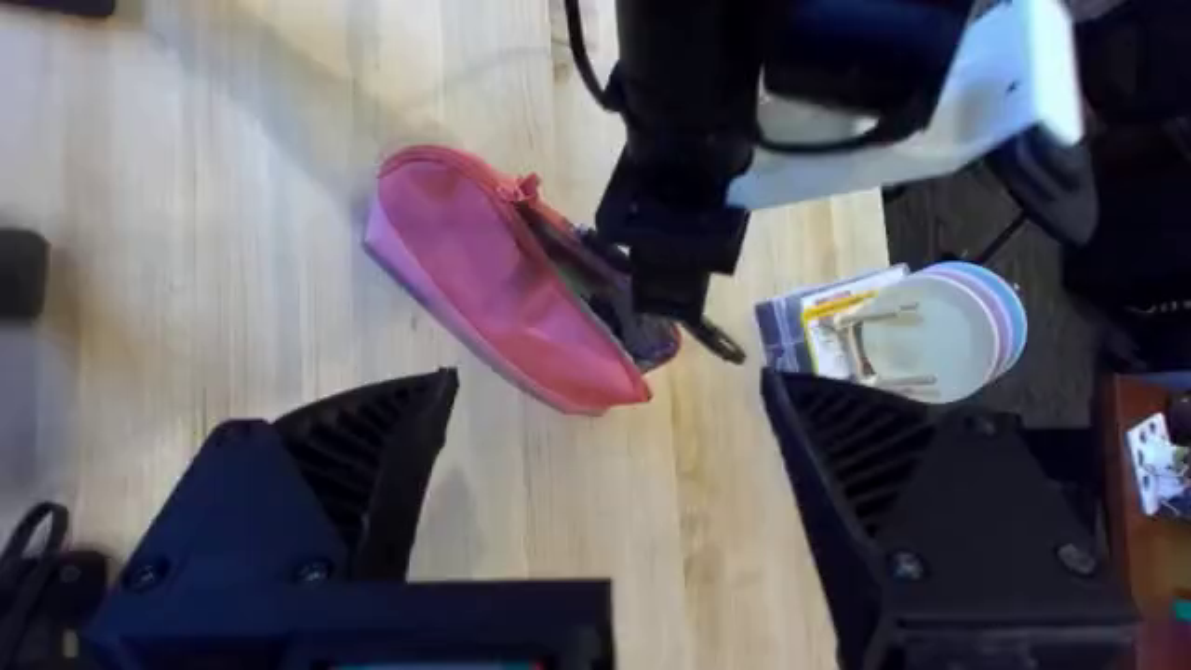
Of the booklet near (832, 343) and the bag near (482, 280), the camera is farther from the booklet.
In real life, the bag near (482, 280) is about 23 cm long.
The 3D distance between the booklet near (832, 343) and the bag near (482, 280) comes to 35 cm.
